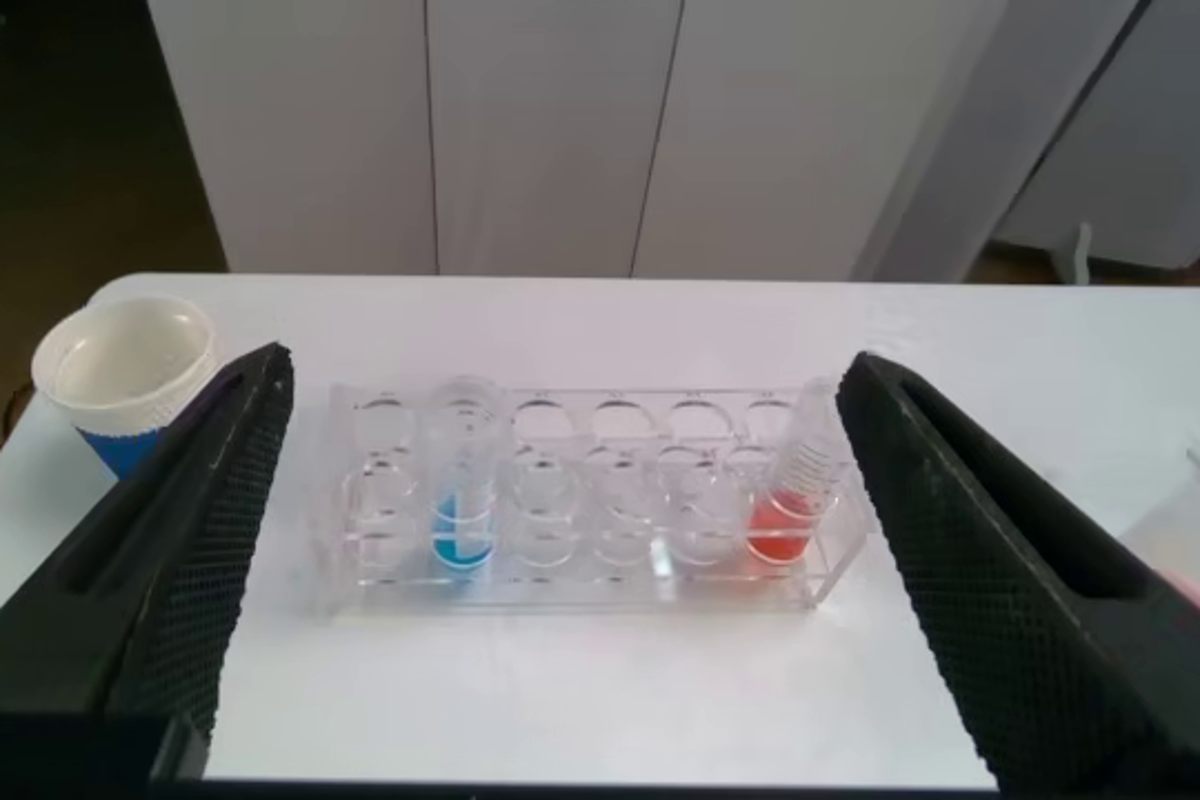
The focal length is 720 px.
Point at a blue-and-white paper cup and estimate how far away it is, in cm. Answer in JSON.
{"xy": [130, 367], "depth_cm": 34.4}
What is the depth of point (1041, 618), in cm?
7.4
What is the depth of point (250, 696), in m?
0.315
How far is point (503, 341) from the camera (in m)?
0.467
